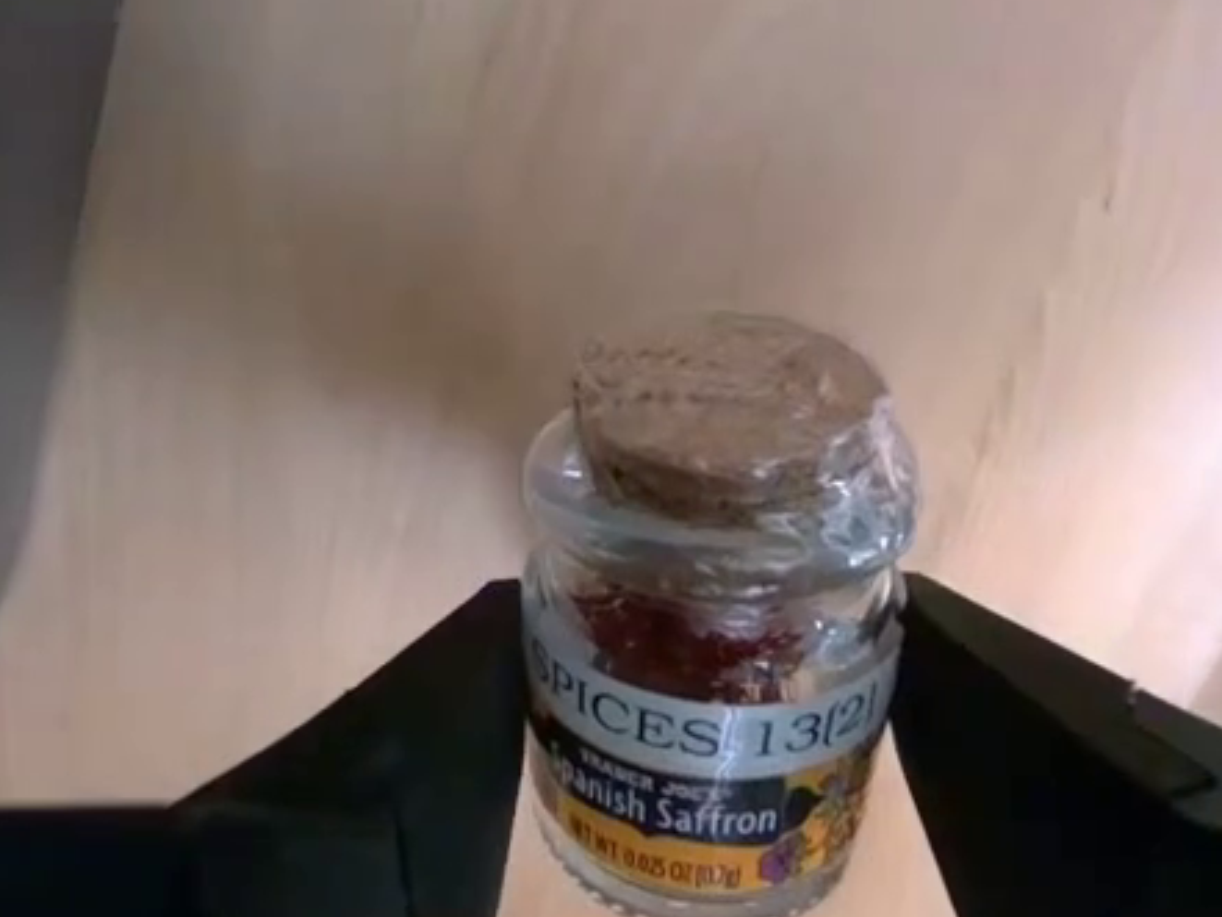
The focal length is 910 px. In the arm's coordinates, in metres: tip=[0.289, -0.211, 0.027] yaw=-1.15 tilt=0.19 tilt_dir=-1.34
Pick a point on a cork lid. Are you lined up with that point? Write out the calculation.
Cork lid: pixel (732, 408)
Where the gripper would land: (688, 629)
Error right in the picture ≈ -0.001 m
Error up in the picture ≈ 0.032 m
Picture right, in the arm's axes = (cos(yaw), sin(yaw)) = (cos(-1.15), sin(-1.15)) = (0.408, -0.913)
Picture up, in the arm's axes = (-sin(yaw), cos(yaw)) = (0.913, 0.408)
Move = error right × picture right + error up × picture up = -0.001 × (0.408, -0.913) + 0.032 × (0.913, 0.408) = (0.029, 0.014) m
Target = tip + move = (0.289, -0.211) + (0.029, 0.014) = (0.318, -0.197) m
Length of the move = √(0.029² + 0.014²) = 0.032 m
Lined up (within 0.02 m)? 0.032 ≥ 0.02, so no
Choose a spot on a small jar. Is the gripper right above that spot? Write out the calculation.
Small jar: pixel (721, 466)
Where the gripper would land: (688, 629)
Error right in the picture ≈ -0.003 m
Error up in the picture ≈ 0.029 m
Picture right, in the arm's axes = (cos(yaw), sin(yaw)) = (cos(-1.15), sin(-1.15)) = (0.408, -0.913)
Picture up, in the arm's axes = (-sin(yaw), cos(yaw)) = (0.913, 0.408)
Move = error right × picture right + error up × picture up = -0.003 × (0.408, -0.913) + 0.029 × (0.913, 0.408) = (0.025, 0.015) m
Target = tip + move = (0.289, -0.211) + (0.025, 0.015) = (0.314, -0.196) m
Length of the move = √(0.025² + 0.015²) = 0.029 m
Lined up (within 0.02 m)? 0.029 ≥ 0.02, so no
